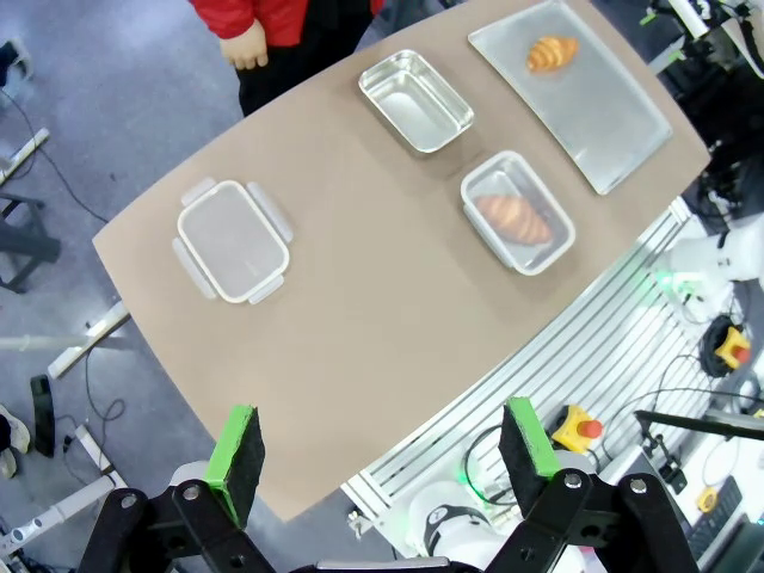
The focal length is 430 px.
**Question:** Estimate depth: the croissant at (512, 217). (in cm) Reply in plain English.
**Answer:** It's 67.0 cm away.

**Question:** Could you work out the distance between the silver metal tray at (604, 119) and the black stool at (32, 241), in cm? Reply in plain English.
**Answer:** Close to 195.5 cm.

